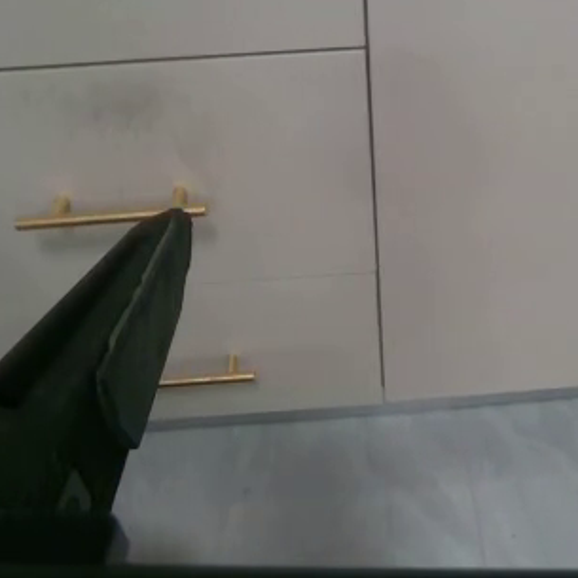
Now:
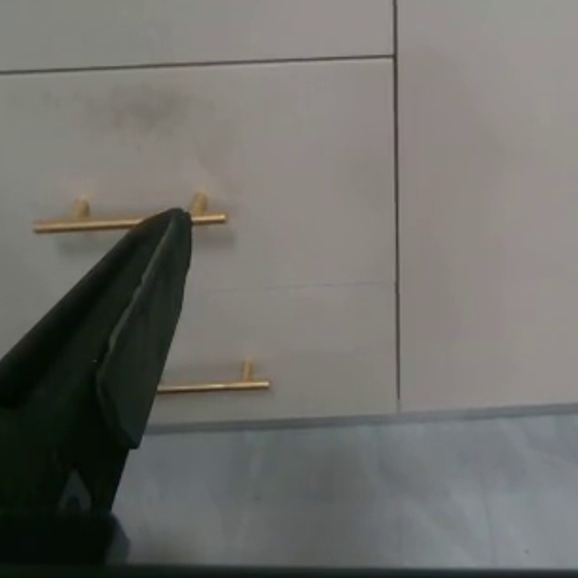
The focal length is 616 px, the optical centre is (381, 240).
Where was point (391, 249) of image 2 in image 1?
[370, 239]
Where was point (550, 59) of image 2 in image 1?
[518, 48]
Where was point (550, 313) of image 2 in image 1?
[529, 300]
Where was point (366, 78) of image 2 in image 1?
[340, 71]
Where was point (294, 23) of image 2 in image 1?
[267, 17]
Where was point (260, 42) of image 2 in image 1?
[234, 36]
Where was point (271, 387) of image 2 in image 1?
[257, 379]
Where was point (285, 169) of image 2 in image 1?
[263, 162]
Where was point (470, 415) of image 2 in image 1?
[457, 405]
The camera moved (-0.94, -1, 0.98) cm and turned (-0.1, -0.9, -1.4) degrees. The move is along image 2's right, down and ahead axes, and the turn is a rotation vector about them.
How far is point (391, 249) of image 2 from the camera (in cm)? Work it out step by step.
Same point in image 1: (370, 239)
Lens distortion: small
With the camera's turn undone = (370, 239) rotated by (0.1, 0.9, 1.4) degrees = (380, 238)
Disparity in x = 380 - 391 = -11 px
Pixels from centre = 380 - 381 = -1 px
Depth = (focal length * move right - pixels from centre * move ahead) / disparity = (616 * (-0.94) - (-1) * 0.98) / (-11) = (-579.04 - (-0.98)) / (-11) = -578.06 / (-11) = 52.6 cm
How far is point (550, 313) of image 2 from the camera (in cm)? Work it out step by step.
Same point in image 1: (529, 300)
Lens distortion: small
With the camera's turn undone = (529, 300) rotated by (0.1, 0.9, 1.4) degrees = (538, 303)
Disparity in x = 538 - 550 = -12 px
Pixels from centre = 538 - 381 = 157 px
Depth = (focal length * move right - pixels from centre * move ahead) / disparity = (616 * (-0.94) - 157 * 0.98) / (-12) = (-579.04 - 153.86) / (-12) = -732.9 / (-12) = 61.1 cm
